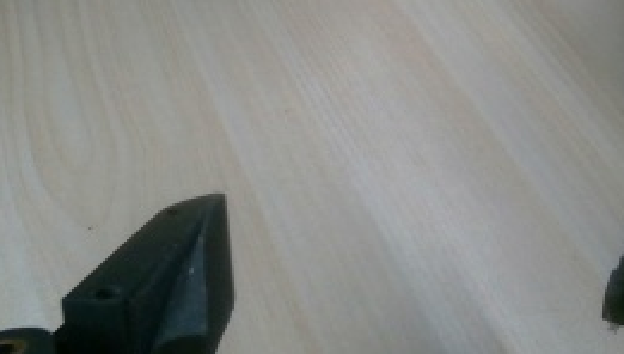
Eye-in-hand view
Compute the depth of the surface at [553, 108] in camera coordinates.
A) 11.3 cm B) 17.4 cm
B) 17.4 cm
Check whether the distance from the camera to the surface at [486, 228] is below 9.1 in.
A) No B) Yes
B) Yes
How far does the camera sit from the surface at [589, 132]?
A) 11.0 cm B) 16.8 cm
B) 16.8 cm
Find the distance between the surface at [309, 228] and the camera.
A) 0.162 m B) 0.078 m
A) 0.162 m
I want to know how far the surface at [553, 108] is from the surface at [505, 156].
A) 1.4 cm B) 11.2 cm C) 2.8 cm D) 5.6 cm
C) 2.8 cm
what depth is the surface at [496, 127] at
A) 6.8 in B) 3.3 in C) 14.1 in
A) 6.8 in
